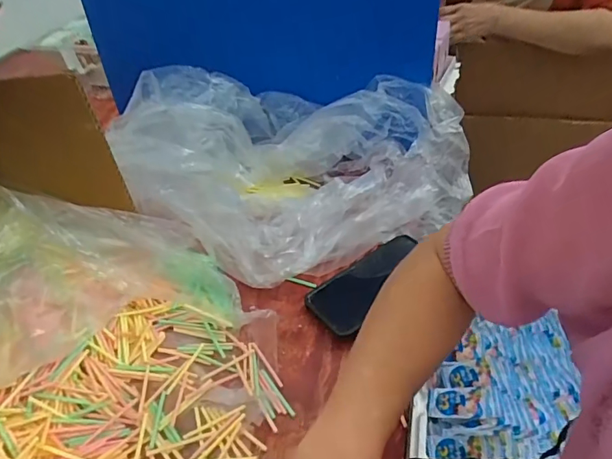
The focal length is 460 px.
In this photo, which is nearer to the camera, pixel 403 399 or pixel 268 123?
pixel 403 399

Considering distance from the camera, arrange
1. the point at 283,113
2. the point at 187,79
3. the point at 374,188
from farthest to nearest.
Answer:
1. the point at 283,113
2. the point at 187,79
3. the point at 374,188

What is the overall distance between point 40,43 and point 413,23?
0.783 metres

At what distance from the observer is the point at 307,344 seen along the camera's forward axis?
1.675 ft

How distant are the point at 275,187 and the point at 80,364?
36.1 centimetres

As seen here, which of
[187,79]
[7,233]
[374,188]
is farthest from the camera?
[187,79]

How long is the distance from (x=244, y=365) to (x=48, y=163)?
322mm

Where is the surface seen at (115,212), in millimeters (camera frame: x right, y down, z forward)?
(-220, -19, 533)

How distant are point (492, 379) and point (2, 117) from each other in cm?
87.1

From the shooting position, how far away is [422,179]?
583 millimetres

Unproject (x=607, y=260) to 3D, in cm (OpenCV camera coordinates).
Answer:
(16.6, 1.7, 25.5)

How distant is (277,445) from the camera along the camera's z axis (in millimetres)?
424

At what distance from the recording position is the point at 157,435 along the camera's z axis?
43.3 cm

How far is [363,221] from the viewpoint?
0.584 metres

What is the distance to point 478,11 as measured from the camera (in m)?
0.974

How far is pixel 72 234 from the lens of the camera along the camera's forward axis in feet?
1.690

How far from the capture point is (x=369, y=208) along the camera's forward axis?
0.580 m

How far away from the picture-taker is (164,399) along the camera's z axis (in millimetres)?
469

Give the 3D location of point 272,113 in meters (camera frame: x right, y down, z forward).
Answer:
(-0.053, -0.184, 0.733)

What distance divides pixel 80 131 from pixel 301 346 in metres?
0.331

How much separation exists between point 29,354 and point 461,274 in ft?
1.344

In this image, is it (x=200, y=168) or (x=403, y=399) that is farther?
(x=200, y=168)

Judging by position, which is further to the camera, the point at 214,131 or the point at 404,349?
the point at 214,131
